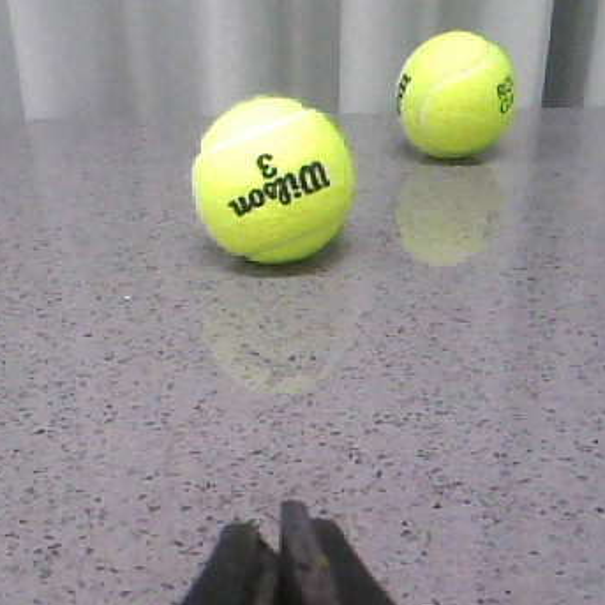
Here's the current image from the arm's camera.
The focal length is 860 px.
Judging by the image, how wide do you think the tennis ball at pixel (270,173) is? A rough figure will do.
around 7 centimetres
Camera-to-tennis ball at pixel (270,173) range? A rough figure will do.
around 34 centimetres
